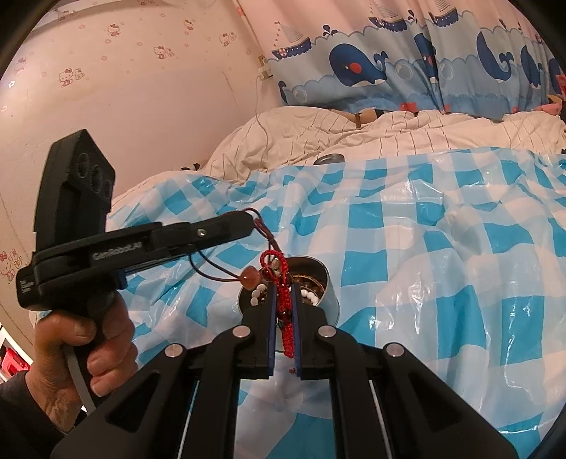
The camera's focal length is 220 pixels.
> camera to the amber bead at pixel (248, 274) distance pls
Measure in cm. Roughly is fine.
16 centimetres.
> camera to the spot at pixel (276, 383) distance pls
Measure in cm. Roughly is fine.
17 centimetres.
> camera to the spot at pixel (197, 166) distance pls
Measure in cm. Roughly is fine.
88 centimetres.
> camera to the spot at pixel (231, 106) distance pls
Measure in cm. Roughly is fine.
108 centimetres.
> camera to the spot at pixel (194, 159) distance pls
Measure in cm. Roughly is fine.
94 centimetres.
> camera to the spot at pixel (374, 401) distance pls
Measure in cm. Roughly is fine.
4 centimetres.
